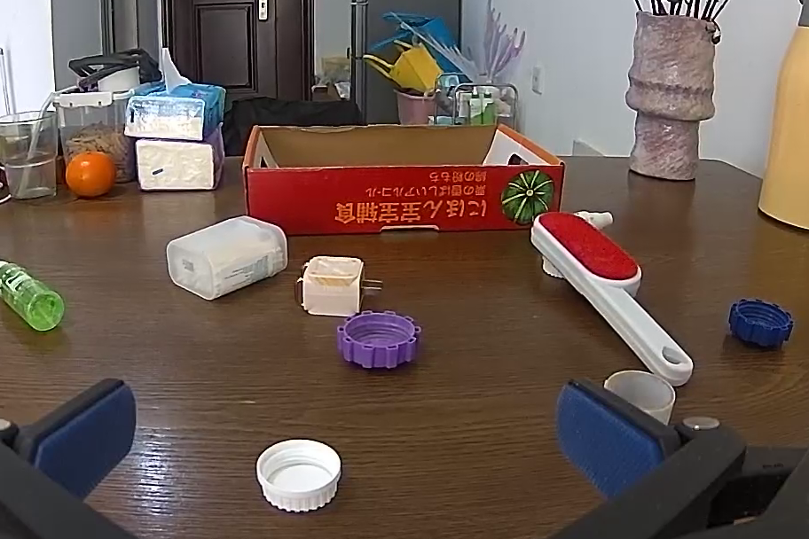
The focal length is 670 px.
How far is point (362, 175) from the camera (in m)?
0.65
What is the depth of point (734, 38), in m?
1.08
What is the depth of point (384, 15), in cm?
307.5
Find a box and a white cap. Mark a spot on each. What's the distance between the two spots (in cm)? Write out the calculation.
Box: at (309, 180), depth ≈ 64.8 cm
White cap: at (299, 472), depth ≈ 32.2 cm
Gap in the image plane ≈ 16.9 cm
Depth gap = 64.8 - 32.2 = 32.6 cm
Straight-line distance = √(gap in the image plane² + depth gap²) = √(16.9² + 32.6²) = 36.7 cm
